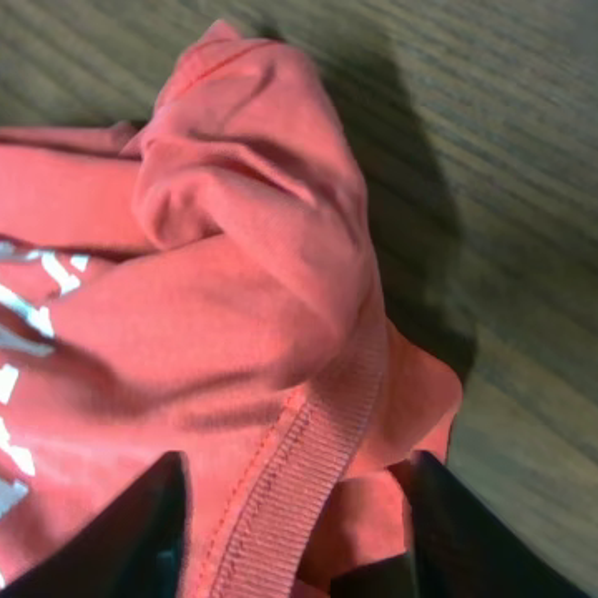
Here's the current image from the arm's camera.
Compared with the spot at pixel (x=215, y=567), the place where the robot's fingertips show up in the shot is higher.
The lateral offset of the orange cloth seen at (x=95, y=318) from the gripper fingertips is 6.1 cm left.
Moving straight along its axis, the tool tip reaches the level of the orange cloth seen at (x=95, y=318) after 7.0 cm.
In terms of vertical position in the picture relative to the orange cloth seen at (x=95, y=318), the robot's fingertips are further down.
